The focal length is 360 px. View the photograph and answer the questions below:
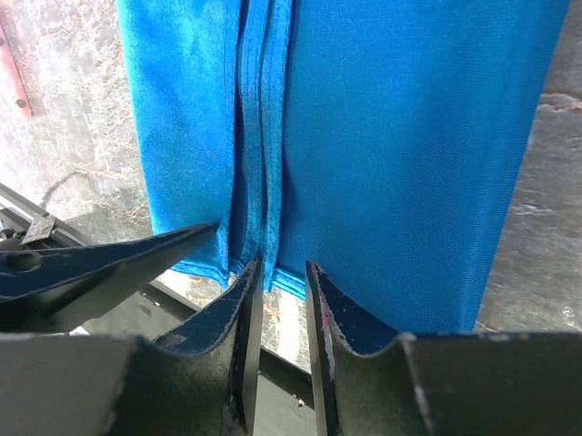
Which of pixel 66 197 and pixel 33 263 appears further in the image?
pixel 66 197

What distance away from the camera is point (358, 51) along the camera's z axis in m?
0.107

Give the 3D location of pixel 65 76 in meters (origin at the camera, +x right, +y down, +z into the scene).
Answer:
(-0.151, -0.095, 0.240)

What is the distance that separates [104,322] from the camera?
35.1 cm

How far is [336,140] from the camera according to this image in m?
0.122

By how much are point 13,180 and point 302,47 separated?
420mm

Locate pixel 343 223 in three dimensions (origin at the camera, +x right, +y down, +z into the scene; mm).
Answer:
(19, 2, 132)

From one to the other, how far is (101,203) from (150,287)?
74 millimetres

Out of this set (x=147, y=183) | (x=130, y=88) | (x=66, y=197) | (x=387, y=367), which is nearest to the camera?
(x=387, y=367)

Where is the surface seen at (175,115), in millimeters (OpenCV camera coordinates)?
(-50, -44, 156)

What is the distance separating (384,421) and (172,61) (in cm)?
14.7

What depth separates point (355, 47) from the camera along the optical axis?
107mm

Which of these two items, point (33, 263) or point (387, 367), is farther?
point (33, 263)

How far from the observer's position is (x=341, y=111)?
0.385 feet

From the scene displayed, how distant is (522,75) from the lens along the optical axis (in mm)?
85

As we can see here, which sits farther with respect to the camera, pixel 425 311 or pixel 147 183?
pixel 147 183

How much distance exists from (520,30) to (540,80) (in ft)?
0.041

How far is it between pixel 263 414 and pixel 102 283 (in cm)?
14.8

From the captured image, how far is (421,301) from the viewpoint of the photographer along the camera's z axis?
123 mm

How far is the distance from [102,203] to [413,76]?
247 mm

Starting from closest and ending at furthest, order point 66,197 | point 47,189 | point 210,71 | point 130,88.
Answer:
point 210,71
point 130,88
point 66,197
point 47,189

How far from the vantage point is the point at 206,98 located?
0.474 feet

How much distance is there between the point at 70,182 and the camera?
296mm
